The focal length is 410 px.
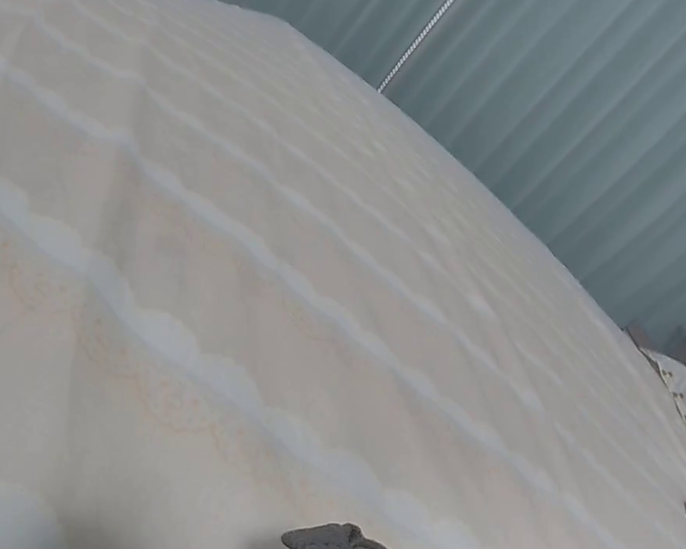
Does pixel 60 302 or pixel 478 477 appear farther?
pixel 478 477

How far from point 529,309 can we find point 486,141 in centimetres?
97.5

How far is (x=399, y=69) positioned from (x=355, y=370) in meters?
1.28

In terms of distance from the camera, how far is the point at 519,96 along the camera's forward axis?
1.20 meters

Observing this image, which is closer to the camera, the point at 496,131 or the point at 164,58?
the point at 164,58

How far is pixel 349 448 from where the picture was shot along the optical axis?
0.15m

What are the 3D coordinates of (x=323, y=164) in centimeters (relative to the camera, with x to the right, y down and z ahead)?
(-1.7, -9.6, 35.6)

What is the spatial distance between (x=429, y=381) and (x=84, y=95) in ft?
0.85

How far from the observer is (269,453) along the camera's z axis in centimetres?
12.5

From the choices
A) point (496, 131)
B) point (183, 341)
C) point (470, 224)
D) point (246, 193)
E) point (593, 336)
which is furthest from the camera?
point (496, 131)

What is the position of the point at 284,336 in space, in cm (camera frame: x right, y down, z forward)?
(-2.5, 2.6, 17.2)

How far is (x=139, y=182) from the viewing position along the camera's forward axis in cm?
18.4

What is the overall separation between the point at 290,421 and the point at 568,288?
902 mm

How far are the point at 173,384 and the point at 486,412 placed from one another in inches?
7.49

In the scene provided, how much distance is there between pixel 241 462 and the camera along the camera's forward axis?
0.382 feet

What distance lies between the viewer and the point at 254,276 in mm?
188

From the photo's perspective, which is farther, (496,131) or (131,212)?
(496,131)

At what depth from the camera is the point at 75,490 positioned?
0.08 metres

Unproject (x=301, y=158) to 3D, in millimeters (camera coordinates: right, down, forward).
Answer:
(-33, -96, 336)

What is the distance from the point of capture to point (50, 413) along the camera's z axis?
3.53 inches

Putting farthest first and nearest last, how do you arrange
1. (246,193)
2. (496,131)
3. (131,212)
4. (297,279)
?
(496,131)
(246,193)
(297,279)
(131,212)

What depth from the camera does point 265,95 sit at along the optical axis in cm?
40.6

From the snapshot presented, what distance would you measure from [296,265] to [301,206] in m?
0.07
